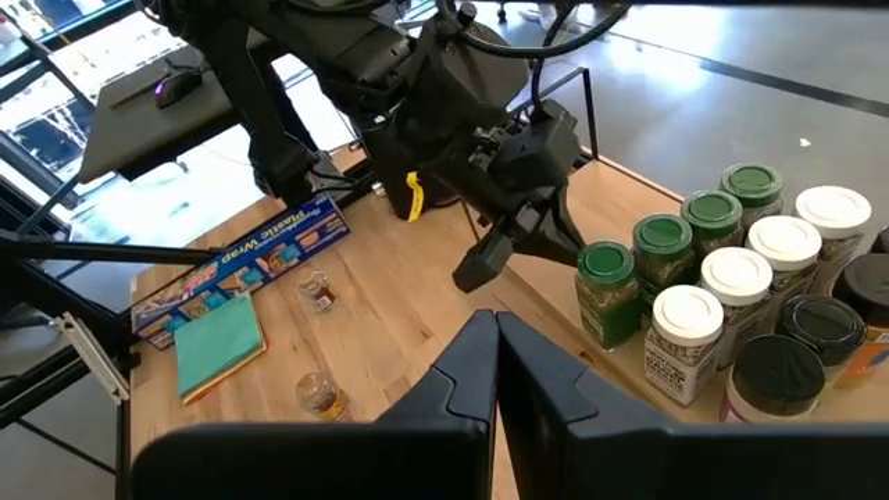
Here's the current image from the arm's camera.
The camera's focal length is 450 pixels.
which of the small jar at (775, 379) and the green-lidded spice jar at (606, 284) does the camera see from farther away The green-lidded spice jar.
